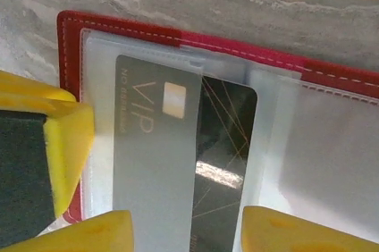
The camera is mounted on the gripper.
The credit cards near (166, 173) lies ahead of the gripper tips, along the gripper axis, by 33 millimetres.
